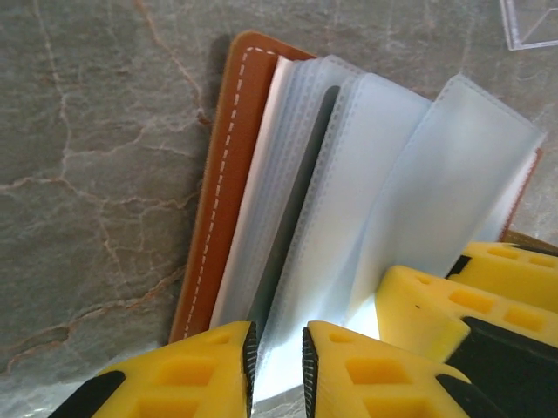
Operator: In terms of distance to the camera, which is greater: pixel 193,308 or pixel 112,140? Reply in plain English.
Robot: Pixel 193,308, by depth.
Operator: Tell me if the dark strip at 300,200 is nearer to the camera than 200 mm.
Robot: yes
Operator: What is the depth value of pixel 438,320? Reply in plain English.
Robot: Around 87 mm.
